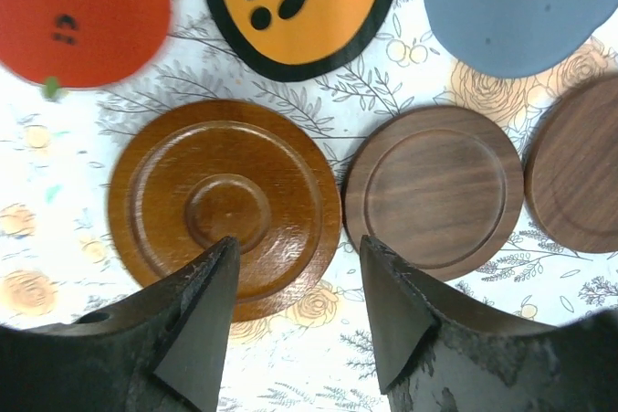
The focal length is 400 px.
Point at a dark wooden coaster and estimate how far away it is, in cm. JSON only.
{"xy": [605, 165], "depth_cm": 19.1}
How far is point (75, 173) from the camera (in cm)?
18.6
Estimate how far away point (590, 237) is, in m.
0.200
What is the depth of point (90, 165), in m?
0.186
